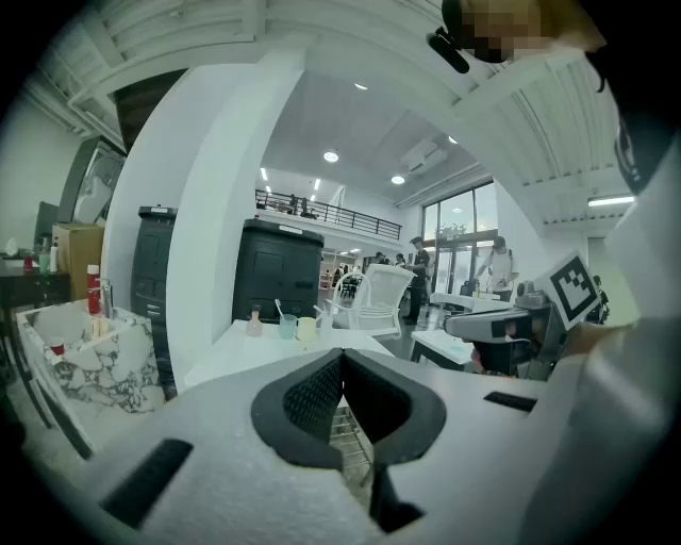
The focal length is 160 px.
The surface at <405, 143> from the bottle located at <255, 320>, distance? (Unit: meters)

~5.98 m

